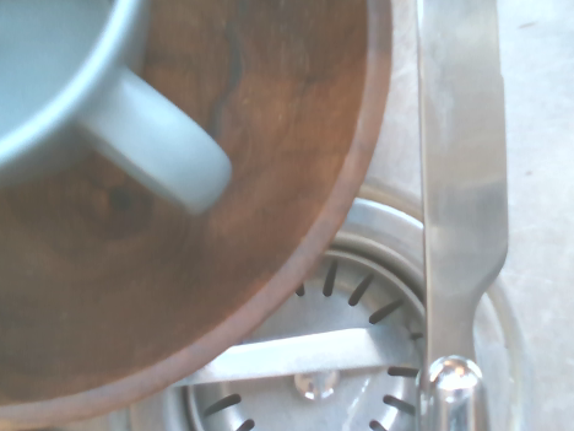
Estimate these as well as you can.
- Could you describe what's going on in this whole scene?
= The view looks down into a metal sink, where a brown wooden bowl or plate with a pale mug in it fills the upper left. A silver knife lies along the right side, and a slotted metal drain strainer shows beneath. The picture is a little blurry.
- I'd like the distance from the camera to the drain strainer located at x=307, y=410. I need it in centimeters. Number only.
= 23.0
- Would the spot at x=569, y=327 be more than 40 cm from the camera in this shot?
= no
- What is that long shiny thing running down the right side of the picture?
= A metal table knife
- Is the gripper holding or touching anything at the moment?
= No gripper is clearly visible, so I can't tell.
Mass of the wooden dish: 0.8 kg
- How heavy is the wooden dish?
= 0.8 kg
